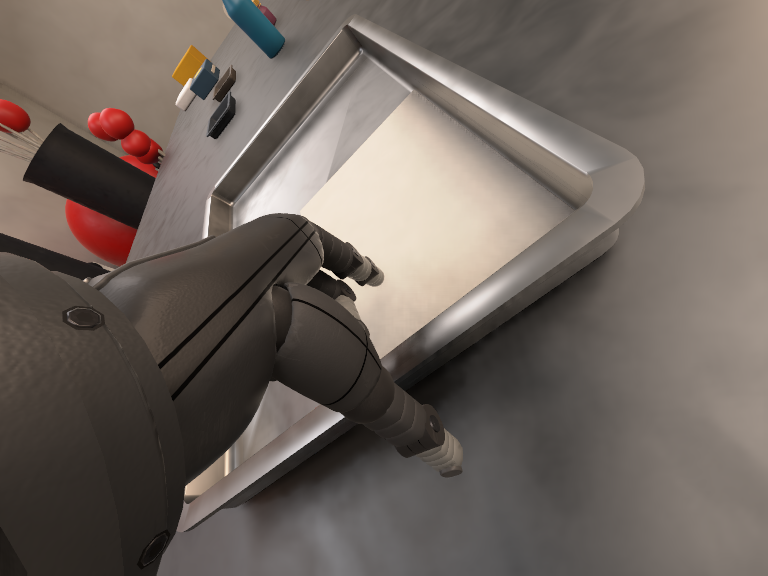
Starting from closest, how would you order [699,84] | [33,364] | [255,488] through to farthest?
[33,364], [699,84], [255,488]

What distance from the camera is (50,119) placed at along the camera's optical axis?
3.31m

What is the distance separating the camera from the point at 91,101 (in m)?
3.42

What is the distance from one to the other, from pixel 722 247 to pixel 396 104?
0.27 m

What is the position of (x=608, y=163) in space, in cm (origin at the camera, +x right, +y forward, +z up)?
(8.4, 12.0, 4.7)

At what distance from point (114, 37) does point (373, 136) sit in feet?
14.86

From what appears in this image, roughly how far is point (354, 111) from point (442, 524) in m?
0.37

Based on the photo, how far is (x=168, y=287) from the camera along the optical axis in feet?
0.18

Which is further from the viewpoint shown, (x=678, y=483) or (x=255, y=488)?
(x=255, y=488)

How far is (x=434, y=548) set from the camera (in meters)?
0.14

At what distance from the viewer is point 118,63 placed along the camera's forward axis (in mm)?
3281

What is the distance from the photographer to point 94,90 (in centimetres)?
337.0

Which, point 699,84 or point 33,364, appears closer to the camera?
point 33,364

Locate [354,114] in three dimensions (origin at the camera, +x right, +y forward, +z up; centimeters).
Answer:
(-3.2, 35.1, 19.1)

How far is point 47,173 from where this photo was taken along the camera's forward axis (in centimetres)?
187.8

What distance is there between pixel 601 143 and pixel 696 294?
0.221 ft

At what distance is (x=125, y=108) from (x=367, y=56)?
15.063ft

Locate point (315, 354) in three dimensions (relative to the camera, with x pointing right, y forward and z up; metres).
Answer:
(-0.017, 0.077, -0.016)

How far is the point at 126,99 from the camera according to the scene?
137.72 inches

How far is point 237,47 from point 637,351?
1.70 metres

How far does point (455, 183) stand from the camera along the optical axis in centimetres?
20.8

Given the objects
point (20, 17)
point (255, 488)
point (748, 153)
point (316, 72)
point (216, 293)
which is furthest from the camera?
point (20, 17)

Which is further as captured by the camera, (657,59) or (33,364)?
(657,59)
